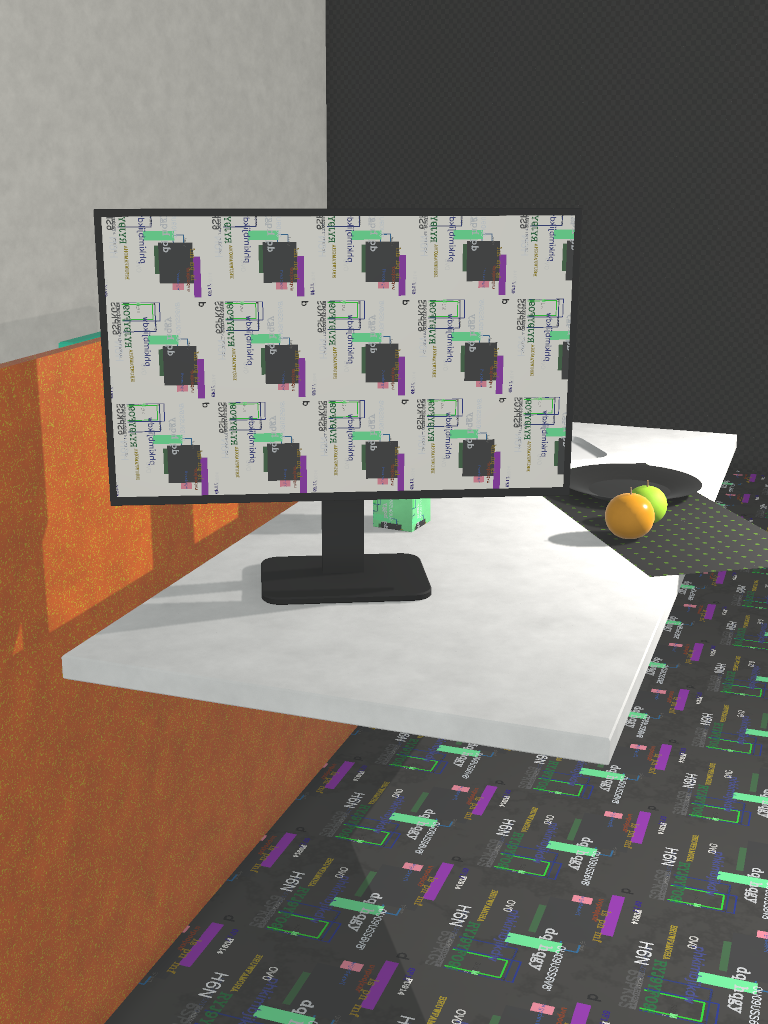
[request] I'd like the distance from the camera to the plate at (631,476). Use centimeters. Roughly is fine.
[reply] 224
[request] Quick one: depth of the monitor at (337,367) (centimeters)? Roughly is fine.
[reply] 165
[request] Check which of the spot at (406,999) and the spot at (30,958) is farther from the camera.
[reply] spot at (406,999)
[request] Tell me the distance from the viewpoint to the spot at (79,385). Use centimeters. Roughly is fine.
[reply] 170
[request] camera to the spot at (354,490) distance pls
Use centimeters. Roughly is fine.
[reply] 169
